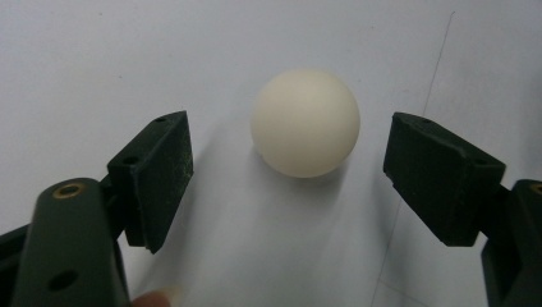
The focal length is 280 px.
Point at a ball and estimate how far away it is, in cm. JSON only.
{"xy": [306, 122], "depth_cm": 8.5}
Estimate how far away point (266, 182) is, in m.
0.113
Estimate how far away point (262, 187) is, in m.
0.112
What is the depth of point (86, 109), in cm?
11.7
